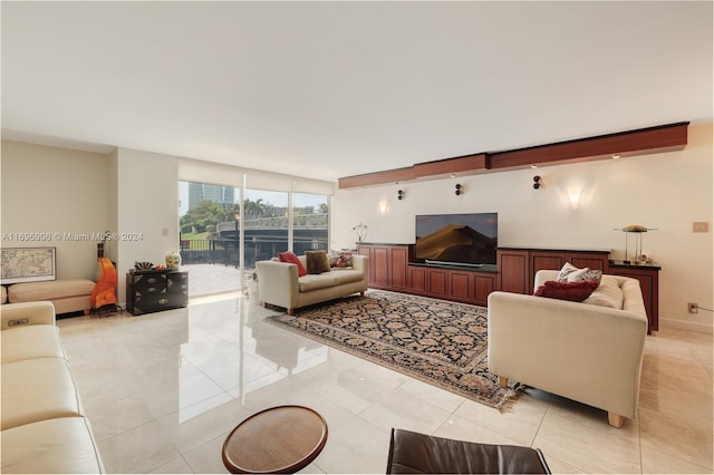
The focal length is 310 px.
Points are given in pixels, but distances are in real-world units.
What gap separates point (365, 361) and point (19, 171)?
17.3 feet

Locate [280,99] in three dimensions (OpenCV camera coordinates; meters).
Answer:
(-0.71, -1.29, 2.85)

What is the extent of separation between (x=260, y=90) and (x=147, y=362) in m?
2.65

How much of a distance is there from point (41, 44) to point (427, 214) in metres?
5.35

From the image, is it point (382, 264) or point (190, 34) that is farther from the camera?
point (382, 264)

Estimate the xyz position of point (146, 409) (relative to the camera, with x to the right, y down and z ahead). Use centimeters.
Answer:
(-143, 117, 207)

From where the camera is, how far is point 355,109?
309 cm

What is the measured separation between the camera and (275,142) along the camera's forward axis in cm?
419

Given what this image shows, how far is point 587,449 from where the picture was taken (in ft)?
5.63

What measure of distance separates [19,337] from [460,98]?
12.4ft

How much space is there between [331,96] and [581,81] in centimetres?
209

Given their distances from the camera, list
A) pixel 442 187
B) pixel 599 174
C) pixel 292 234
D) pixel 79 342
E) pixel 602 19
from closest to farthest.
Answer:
pixel 602 19, pixel 79 342, pixel 599 174, pixel 442 187, pixel 292 234

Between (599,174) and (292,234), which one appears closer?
(599,174)

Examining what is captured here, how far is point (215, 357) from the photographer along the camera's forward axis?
2.91 metres

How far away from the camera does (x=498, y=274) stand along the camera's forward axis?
4.74m

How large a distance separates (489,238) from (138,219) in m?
5.53

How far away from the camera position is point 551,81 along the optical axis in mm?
2504

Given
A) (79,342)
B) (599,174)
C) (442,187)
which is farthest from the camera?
(442,187)

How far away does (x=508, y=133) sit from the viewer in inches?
150

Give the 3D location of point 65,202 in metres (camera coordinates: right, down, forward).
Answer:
(-4.30, -0.52, 4.50)

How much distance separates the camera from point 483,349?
3.09m

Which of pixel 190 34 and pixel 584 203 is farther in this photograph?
pixel 584 203

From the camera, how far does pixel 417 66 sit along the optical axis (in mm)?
2275
